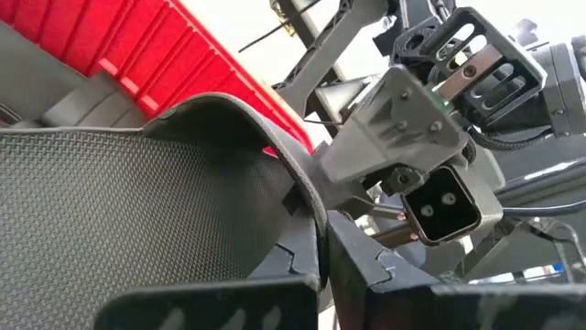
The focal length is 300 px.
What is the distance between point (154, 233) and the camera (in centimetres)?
13.4

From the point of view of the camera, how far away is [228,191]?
157 mm

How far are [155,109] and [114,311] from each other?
0.387 m

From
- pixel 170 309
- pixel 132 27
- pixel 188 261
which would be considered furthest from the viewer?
pixel 132 27

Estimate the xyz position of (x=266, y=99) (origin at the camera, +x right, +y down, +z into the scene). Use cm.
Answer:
(-3.4, -8.0, 34.9)

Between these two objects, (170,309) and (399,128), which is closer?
(170,309)

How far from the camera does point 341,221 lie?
9.4 cm

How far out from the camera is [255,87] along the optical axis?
344 mm

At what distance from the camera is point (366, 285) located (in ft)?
0.198

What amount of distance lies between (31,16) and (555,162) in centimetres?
71.7

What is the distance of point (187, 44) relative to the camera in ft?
1.067

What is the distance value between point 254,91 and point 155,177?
22.7 centimetres

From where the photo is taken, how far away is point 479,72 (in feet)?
0.469

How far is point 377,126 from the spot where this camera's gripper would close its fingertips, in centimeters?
7.5

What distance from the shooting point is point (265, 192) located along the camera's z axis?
16.5 centimetres

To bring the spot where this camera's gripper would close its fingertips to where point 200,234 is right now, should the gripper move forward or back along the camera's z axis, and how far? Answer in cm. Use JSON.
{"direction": "forward", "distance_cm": 3.5}

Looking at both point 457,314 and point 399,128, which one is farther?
point 399,128

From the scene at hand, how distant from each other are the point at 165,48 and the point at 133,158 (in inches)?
9.54

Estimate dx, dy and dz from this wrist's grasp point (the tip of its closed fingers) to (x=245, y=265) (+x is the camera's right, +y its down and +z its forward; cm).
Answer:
(-3.5, 3.0, 4.0)

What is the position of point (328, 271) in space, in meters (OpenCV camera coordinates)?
(0.010, 0.033, 0.094)

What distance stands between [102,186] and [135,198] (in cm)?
1.5

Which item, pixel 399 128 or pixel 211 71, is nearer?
pixel 399 128

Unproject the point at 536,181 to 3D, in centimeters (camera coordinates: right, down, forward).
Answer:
(37.6, 2.2, 45.8)

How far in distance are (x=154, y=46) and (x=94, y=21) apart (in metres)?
0.067

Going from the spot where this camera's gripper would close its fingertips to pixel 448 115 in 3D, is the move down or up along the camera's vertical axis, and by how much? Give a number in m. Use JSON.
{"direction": "up", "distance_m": 0.046}

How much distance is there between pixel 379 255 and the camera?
7.0 cm

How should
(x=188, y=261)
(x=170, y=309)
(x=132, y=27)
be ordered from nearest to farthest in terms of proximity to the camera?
(x=170, y=309), (x=188, y=261), (x=132, y=27)
